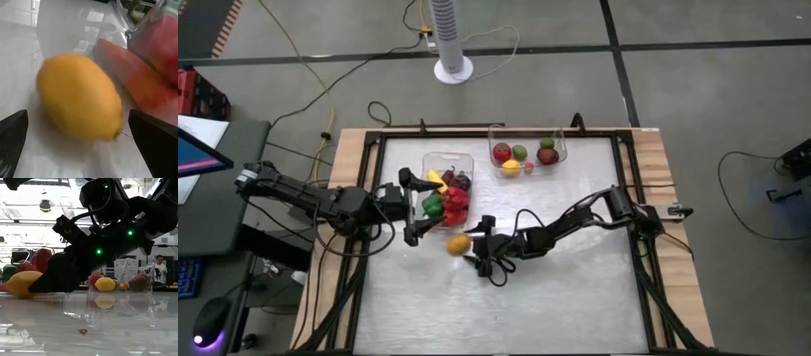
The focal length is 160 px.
Input: Quick one: point (163, 149) nearer the lens than the yellow lemon at (79, 96)? True or false?
Output: True
Input: Compute the depth of point (57, 74) in camera coordinates. (in centimeters)
Output: 11.6 centimetres
Input: Tell me the distance from the camera to point (87, 85). (in centimeters)
Output: 11.0 centimetres
Input: From where this photo was taken, how far away is point (147, 87), in centimeters?
Output: 16.5 centimetres
Input: Is the camera closer to point (158, 92) than to point (115, 151)? True or false?
Output: False
